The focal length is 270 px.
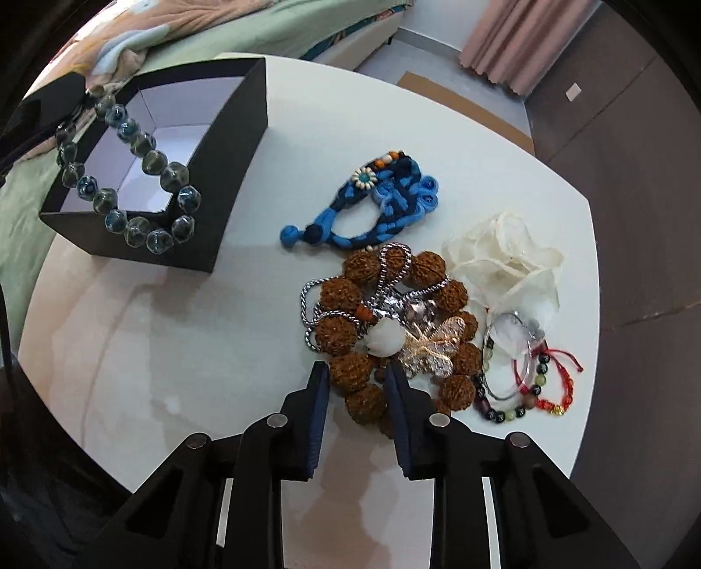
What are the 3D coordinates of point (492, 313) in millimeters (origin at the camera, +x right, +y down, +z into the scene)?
(80, 7, 142)

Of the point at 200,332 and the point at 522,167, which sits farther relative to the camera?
the point at 522,167

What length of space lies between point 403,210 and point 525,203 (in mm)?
123

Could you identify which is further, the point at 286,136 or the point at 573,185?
the point at 573,185

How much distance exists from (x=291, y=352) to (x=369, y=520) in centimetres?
10.3

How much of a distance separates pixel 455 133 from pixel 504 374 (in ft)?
0.64

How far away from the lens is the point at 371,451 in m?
0.12

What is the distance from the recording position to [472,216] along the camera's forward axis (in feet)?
0.55

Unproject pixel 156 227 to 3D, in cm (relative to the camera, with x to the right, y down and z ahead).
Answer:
(-7.5, -2.8, 8.0)

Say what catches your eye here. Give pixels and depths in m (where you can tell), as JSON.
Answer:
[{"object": "white fabric flower", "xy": [508, 258], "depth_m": 0.142}, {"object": "gold butterfly brooch", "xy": [434, 345], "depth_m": 0.125}, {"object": "open black box", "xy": [236, 113], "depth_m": 0.102}, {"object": "white table", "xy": [153, 350], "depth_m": 0.115}, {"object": "brown seed-bead bracelet", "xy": [351, 372]}, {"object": "blue woven bracelet", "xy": [376, 205]}]

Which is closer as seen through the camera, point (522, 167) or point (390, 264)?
point (390, 264)

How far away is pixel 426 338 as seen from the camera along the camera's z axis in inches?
5.01

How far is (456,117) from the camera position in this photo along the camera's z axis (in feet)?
0.64

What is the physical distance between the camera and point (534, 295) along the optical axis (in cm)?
13.6

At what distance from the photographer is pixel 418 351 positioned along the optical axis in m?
0.12

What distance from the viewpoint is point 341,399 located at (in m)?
0.13

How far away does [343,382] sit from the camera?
0.380 ft

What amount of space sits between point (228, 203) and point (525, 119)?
1.57m
